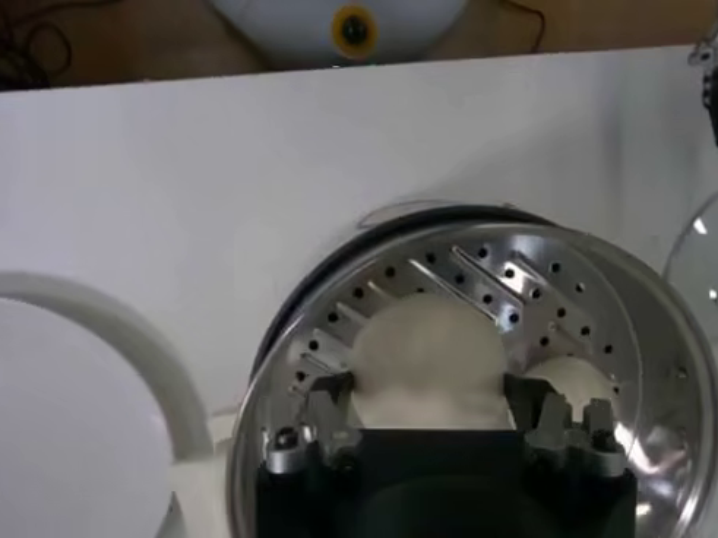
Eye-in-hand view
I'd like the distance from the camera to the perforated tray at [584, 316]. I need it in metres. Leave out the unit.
0.332
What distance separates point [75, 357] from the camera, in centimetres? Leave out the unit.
44.5
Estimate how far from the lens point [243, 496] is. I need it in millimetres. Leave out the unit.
267
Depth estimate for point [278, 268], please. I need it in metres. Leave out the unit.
0.460
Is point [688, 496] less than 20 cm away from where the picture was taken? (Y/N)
N
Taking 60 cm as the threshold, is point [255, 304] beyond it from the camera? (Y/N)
N
